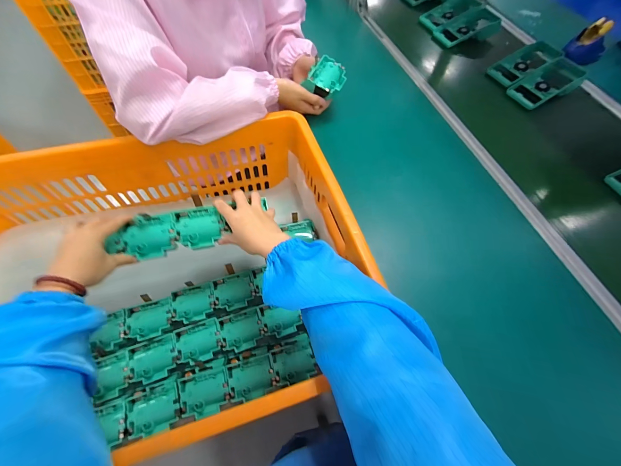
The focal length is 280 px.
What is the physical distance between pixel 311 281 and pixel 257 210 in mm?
169

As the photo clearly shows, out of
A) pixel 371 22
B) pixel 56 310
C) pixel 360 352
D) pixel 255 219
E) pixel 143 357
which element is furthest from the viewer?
pixel 371 22

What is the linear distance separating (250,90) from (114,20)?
7.69 inches

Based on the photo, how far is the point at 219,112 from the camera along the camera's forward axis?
45.8 centimetres

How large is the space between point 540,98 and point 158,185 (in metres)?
0.88

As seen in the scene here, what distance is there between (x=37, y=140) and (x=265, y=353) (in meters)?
1.81

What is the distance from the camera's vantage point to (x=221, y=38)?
20.59 inches

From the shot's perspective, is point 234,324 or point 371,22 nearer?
point 234,324

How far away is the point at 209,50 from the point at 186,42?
44 millimetres

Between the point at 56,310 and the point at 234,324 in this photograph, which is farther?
the point at 234,324

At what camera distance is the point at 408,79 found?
68.1 cm

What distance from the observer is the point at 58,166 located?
47.1cm

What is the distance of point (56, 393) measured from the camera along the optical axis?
0.26 meters

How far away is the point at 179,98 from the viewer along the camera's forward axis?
0.44 m

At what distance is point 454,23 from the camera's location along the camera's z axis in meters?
0.82

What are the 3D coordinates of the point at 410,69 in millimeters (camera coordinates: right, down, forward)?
(253, -415, 710)

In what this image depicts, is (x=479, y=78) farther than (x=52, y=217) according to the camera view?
Yes

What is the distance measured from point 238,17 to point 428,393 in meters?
0.64

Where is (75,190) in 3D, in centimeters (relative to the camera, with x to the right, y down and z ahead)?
(-43.2, -7.9, 51.6)

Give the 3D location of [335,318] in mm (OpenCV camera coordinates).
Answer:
(25, 85, 281)

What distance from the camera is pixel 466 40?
826mm

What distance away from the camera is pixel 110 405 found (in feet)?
1.44

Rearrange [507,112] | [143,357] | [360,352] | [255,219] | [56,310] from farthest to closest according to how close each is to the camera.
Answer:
[507,112], [143,357], [255,219], [56,310], [360,352]
